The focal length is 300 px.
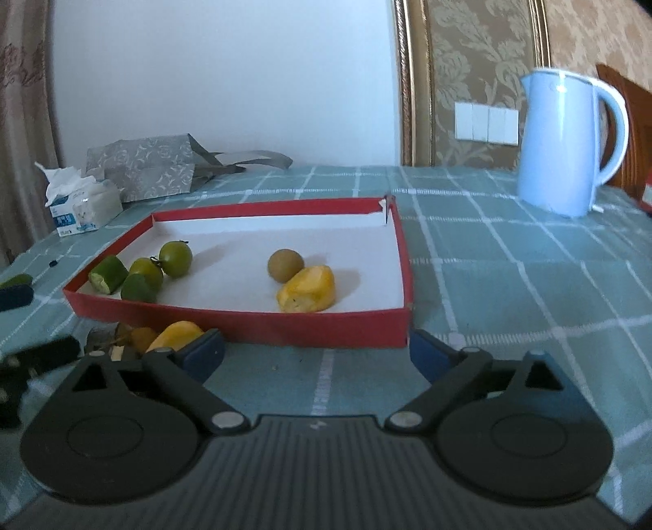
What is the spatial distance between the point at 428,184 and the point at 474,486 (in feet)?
1.705

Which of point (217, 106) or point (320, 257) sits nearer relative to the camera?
point (320, 257)

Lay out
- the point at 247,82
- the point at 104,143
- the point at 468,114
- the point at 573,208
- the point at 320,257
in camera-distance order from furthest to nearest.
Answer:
the point at 104,143 > the point at 247,82 > the point at 468,114 > the point at 573,208 > the point at 320,257

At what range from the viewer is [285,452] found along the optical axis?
47mm

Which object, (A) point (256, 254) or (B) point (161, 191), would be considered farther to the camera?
(B) point (161, 191)

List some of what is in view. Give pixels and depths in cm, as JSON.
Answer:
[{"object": "brown round fruit", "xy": [285, 265], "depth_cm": 26.1}]

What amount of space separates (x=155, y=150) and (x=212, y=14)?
1.583 ft

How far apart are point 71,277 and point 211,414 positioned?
1.339 ft

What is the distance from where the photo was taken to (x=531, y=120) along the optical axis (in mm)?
372

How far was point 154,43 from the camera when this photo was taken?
65.7cm

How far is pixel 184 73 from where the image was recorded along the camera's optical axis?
709 mm

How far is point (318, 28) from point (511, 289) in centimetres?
74.9

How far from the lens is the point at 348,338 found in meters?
0.193

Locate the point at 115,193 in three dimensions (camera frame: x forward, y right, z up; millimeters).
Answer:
(504, -404, 132)

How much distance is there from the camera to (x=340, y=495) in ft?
0.122

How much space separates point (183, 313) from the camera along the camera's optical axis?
0.640ft

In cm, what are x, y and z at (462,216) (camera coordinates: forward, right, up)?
(37.4, 19.6, 5.6)

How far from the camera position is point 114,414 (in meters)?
0.049
